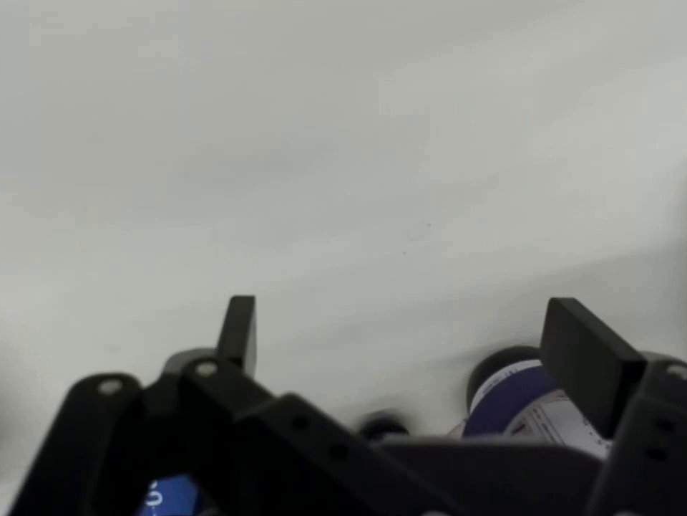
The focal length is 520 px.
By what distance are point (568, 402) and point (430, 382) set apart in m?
0.079

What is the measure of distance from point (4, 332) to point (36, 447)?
7.8cm

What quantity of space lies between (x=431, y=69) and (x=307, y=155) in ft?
0.211

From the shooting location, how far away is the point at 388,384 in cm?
29.2

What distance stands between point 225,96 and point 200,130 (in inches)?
0.74

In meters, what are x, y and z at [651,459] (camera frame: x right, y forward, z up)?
(0.048, 0.086, -0.031)

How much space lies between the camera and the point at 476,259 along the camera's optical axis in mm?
265

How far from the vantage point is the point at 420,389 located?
295 millimetres

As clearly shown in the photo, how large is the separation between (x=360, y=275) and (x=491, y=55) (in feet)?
0.375

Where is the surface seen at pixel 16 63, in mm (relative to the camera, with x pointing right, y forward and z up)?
(-136, 210, 81)

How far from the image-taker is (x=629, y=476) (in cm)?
8.0

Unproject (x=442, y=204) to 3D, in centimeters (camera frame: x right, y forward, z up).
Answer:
(4.6, 25.1, 2.5)

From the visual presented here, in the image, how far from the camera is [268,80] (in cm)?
22.2

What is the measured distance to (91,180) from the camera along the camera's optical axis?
9.15 inches

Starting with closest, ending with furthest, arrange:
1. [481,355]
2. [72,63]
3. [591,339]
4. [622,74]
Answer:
[591,339], [72,63], [622,74], [481,355]

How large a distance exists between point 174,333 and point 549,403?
0.593 feet

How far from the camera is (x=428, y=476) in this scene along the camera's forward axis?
0.085 meters

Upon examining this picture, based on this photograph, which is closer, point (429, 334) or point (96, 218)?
point (96, 218)

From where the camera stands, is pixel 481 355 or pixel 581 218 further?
pixel 481 355

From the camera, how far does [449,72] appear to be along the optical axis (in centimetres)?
22.7

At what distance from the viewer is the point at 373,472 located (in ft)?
0.255

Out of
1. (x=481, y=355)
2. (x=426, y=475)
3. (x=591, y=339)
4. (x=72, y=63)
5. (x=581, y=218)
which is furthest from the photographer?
(x=481, y=355)
